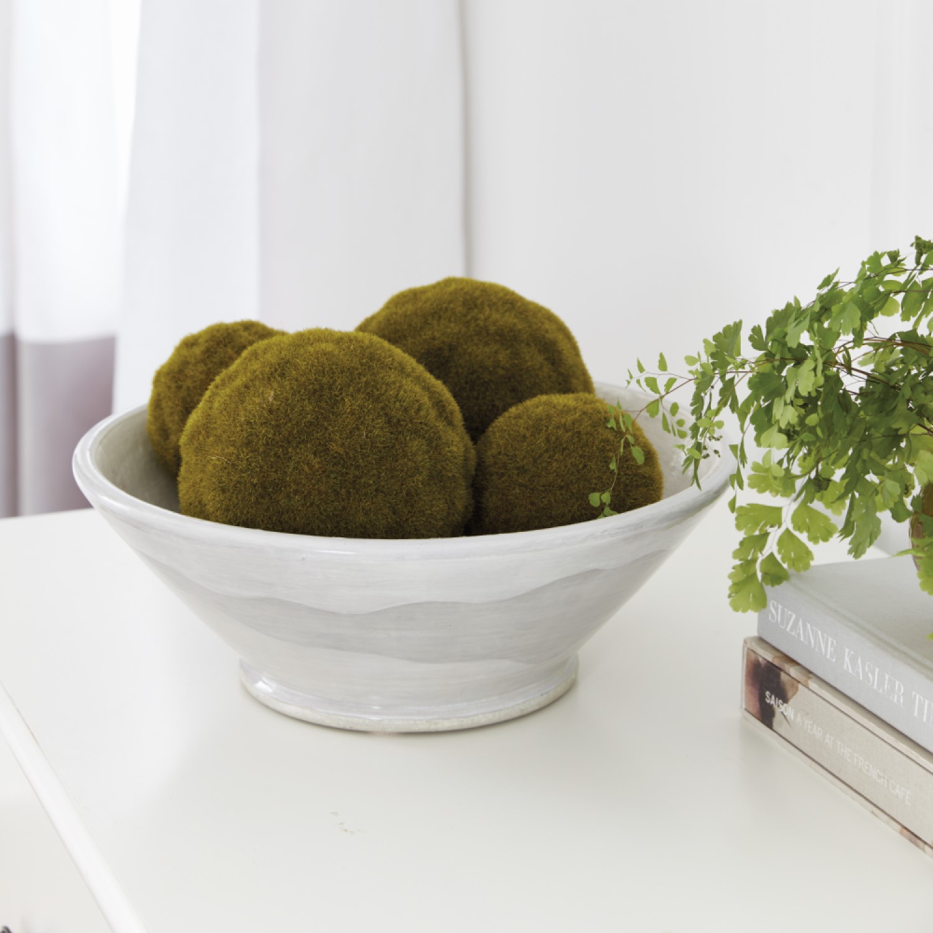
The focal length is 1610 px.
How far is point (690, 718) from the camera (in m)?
1.025
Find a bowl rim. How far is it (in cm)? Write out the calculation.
Location: (384, 546)
Opposite edges: (91, 504), (720, 494)
Size in pixels = sqrt((720 - 91)**2 + (504 - 494)**2) = 629 px
Physical size ~ 34.6 cm
Depth = focal length * physical size / size in pixels = 1610 * 34.6 / 629 = 88.6 cm
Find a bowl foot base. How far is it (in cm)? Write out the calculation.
Location: (408, 719)
Opposite edges: (262, 703), (570, 686)
Size in pixels = sqrt((570 - 262)**2 + (703 - 686)**2) = 308 px
Physical size ~ 19.2 cm
Depth = focal length * physical size / size in pixels = 1610 * 19.2 / 308 = 100.4 cm
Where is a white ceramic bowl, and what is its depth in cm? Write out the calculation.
Location: (395, 595)
Opposite edges: (116, 530), (619, 604)
Size in pixels = sqrt((619 - 116)**2 + (604 - 530)**2) = 508 px
Physical size ~ 28.9 cm
Depth = focal length * physical size / size in pixels = 1610 * 28.9 / 508 = 91.6 cm
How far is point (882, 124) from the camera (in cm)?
129.0
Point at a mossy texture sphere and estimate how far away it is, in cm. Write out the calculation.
Location: (329, 441)
Opposite edges: (184, 433), (472, 455)
Size in pixels = sqrt((472 - 184)**2 + (455 - 433)**2) = 289 px
Physical size ~ 16.3 cm
Depth = focal length * physical size / size in pixels = 1610 * 16.3 / 289 = 90.8 cm
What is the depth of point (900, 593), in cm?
95.4
